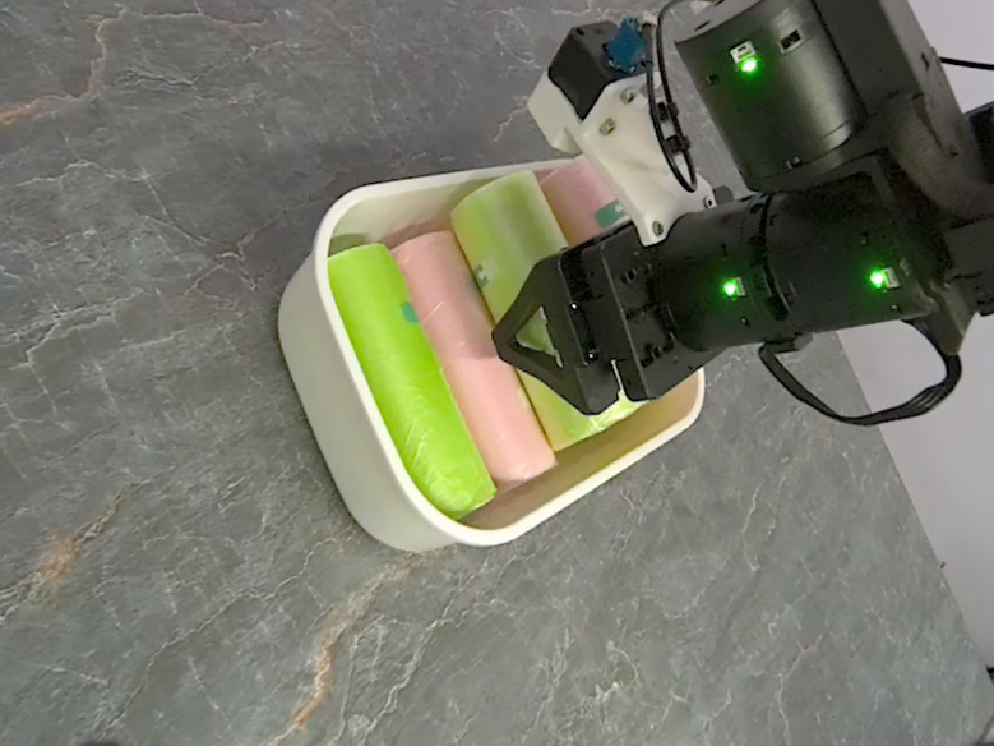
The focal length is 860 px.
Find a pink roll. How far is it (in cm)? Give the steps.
Pixel: (505, 431)
Opposite edges: (417, 237), (528, 478)
Span in the image = √((528 − 417)² + (478 − 237)²) = 265 px
Actual span ≈ 12.4 cm
Distance from the camera = focal length × actual span ÷ span in the image = 860 × 12.4 ÷ 265 = 40.2 cm
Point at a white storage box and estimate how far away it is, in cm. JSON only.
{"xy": [378, 212], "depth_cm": 40.8}
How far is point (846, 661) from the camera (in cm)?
61.7
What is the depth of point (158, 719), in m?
0.316
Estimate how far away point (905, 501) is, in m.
0.775
